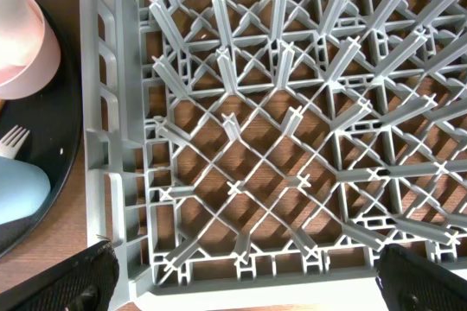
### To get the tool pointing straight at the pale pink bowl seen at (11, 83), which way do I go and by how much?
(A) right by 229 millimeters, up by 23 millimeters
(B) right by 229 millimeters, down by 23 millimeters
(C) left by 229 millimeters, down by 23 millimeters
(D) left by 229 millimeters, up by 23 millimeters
(D)

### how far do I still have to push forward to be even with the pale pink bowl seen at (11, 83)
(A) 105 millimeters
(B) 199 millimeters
(B)

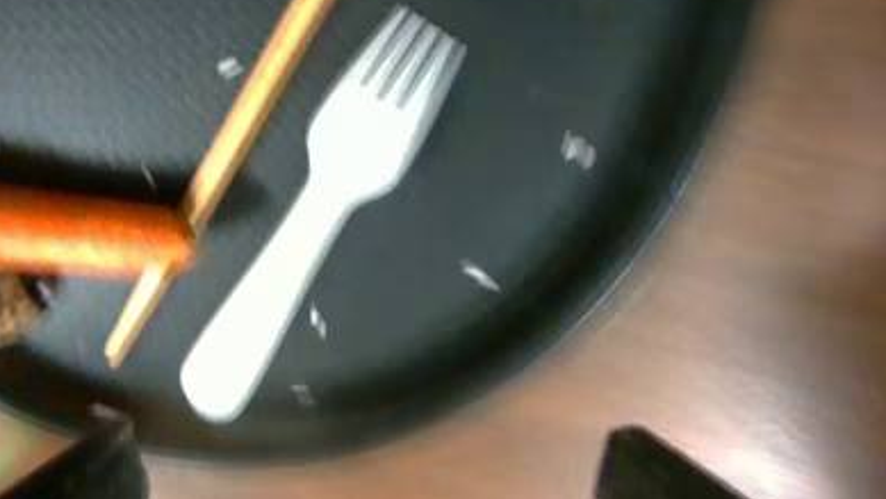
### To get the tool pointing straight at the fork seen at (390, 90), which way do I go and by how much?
right by 5 millimeters, up by 10 millimeters

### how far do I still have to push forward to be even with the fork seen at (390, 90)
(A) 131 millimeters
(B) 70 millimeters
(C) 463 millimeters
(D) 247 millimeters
(A)

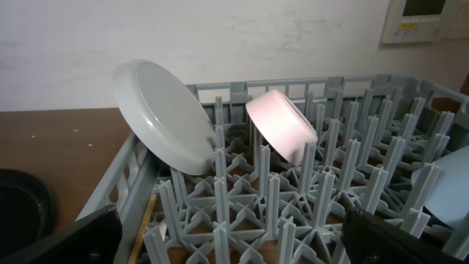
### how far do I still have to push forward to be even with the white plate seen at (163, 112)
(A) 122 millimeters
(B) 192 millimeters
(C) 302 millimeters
(B)

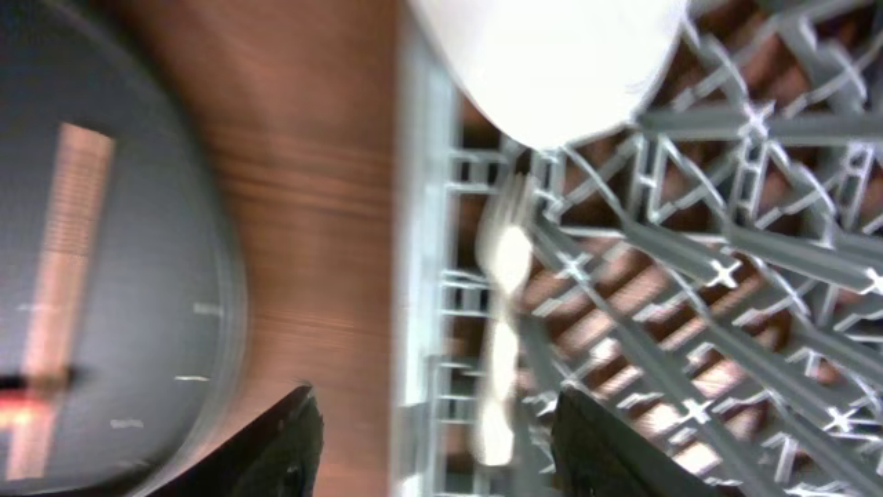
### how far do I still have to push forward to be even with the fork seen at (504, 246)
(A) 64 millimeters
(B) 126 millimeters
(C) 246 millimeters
(B)

